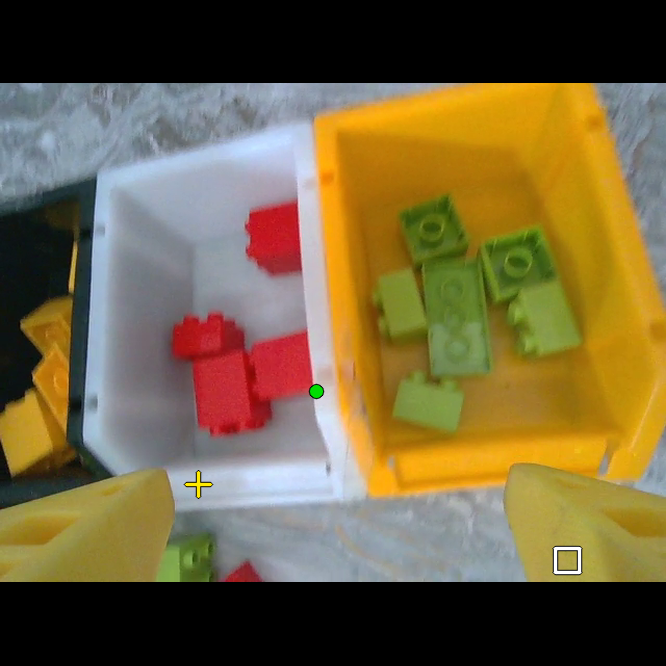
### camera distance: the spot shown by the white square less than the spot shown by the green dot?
yes

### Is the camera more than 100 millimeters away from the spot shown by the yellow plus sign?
yes

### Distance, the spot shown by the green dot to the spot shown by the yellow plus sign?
89 millimeters

